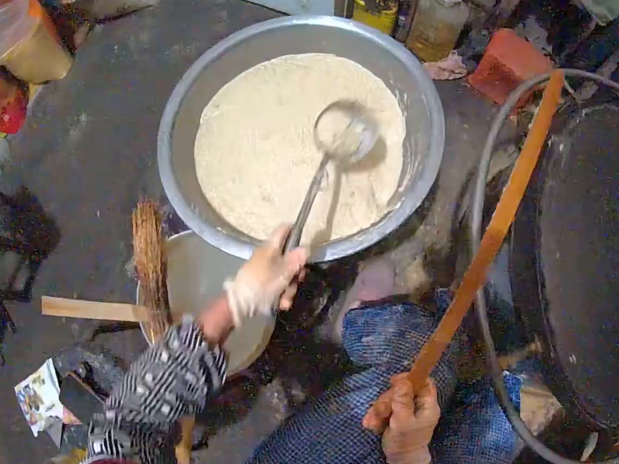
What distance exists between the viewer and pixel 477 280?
32.0 centimetres

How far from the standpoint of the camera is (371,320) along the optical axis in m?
0.579

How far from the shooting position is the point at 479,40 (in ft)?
3.068

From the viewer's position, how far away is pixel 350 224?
63.8 centimetres

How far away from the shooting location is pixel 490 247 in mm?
315

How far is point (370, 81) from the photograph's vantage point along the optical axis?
2.322ft

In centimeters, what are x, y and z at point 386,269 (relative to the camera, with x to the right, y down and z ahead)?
(20.7, 10.1, 89.5)

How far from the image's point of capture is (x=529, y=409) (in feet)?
2.542

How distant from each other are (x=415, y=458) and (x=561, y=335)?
0.874 feet

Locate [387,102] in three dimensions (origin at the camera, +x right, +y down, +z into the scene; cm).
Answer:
(16.5, -29.4, 69.9)

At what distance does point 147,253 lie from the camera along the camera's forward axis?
531mm

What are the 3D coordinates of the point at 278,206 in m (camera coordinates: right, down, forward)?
(-0.062, -0.051, 0.663)

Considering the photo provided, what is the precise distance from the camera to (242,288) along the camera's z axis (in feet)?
1.265
